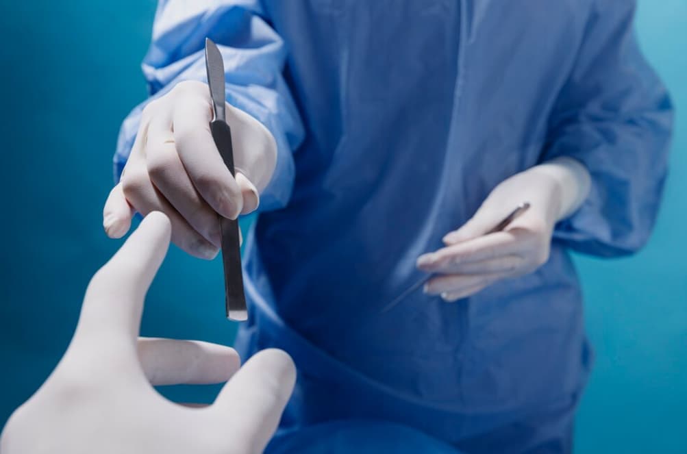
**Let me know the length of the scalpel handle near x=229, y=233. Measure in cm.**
11.0

